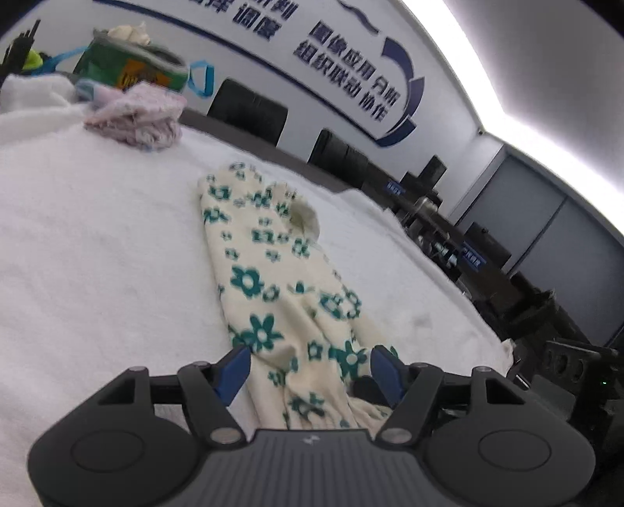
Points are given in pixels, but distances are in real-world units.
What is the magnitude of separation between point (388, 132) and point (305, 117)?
3.745 feet

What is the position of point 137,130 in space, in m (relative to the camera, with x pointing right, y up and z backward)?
(-0.243, 0.211, -0.307)

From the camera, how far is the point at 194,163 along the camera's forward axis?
0.391 meters

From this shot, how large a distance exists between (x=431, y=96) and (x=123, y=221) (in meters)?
3.970

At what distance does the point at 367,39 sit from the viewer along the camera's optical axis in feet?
6.998

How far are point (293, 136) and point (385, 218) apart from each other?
2267mm

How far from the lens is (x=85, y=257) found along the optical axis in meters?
0.151

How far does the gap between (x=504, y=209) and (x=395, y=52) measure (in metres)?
2.786

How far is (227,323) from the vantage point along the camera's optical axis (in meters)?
0.191

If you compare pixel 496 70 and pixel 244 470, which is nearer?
pixel 244 470

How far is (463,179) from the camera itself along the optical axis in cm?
394.4

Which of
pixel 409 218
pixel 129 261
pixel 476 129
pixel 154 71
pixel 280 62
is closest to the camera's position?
pixel 129 261

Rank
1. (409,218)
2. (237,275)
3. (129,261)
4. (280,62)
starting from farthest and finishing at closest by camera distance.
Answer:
1. (280,62)
2. (409,218)
3. (237,275)
4. (129,261)

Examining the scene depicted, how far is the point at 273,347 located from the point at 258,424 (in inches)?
1.97

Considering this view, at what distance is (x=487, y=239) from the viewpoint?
2366mm

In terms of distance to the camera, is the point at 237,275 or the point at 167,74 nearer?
the point at 237,275

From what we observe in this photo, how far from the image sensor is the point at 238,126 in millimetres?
1465

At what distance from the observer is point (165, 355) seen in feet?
0.476

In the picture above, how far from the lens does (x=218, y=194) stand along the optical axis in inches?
11.82

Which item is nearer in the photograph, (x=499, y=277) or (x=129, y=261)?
(x=129, y=261)

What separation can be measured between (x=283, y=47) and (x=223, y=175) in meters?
2.534

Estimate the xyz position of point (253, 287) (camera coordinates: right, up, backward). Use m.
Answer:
(-0.045, -0.004, -0.216)

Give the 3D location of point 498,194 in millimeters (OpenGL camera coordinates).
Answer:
(2912, 1381, -3723)
